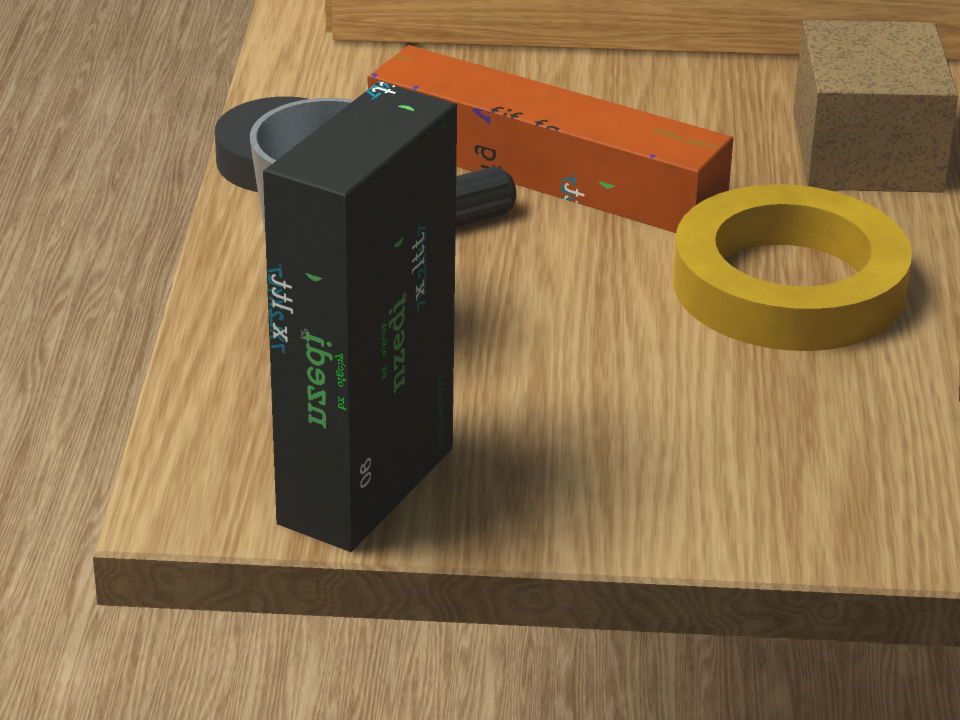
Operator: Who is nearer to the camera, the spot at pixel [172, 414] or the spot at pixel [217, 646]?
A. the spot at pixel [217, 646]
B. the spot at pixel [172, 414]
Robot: B
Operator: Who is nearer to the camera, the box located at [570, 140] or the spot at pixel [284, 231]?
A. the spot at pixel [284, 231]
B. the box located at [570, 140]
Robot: A
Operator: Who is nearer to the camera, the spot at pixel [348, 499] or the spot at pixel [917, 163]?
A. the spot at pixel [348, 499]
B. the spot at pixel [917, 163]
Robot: A
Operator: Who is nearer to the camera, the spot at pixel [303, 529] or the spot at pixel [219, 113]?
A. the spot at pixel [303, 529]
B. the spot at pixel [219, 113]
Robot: A
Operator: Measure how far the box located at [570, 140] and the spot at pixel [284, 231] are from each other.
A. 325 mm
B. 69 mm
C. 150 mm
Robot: A
